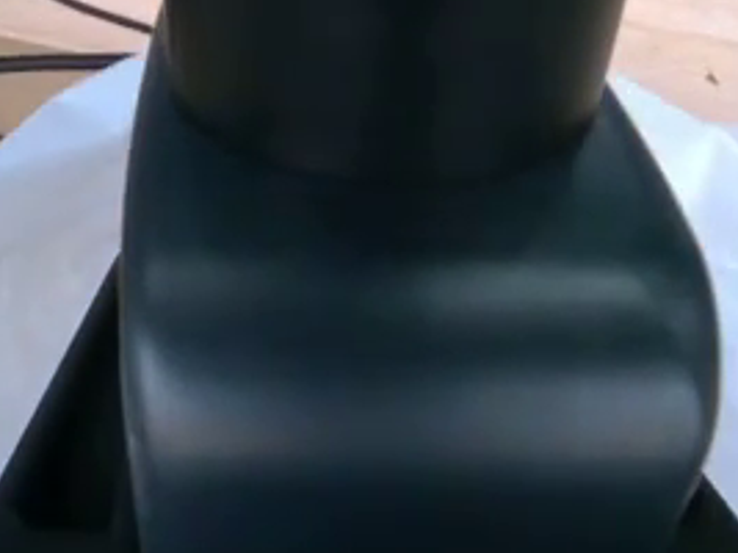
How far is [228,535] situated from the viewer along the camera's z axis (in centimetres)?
5.9

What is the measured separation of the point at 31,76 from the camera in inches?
14.94

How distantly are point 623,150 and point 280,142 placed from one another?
2.5 centimetres

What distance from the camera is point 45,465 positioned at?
81 mm

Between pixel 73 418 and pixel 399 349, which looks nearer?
pixel 399 349

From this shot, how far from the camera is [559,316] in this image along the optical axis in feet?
0.189

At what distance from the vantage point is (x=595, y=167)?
0.066 metres

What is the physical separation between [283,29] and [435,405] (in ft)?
0.083

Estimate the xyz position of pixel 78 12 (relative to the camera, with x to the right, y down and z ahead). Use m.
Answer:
(-0.125, -0.114, 0.389)

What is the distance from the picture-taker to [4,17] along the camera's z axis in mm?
396

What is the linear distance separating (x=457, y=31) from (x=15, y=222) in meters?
0.084

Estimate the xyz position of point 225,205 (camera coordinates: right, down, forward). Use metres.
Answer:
(-0.009, -0.005, 0.060)

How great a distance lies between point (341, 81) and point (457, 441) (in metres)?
0.024

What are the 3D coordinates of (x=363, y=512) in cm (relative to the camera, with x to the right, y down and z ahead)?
(0.0, 1.5, 5.9)

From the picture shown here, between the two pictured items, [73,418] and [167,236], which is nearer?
[167,236]

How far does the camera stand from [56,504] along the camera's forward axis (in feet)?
0.258

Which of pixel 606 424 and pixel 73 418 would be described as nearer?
pixel 606 424

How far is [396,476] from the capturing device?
0.187ft

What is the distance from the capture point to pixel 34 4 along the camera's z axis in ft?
1.287

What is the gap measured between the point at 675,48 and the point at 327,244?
0.325 metres

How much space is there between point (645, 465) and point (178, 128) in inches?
1.53
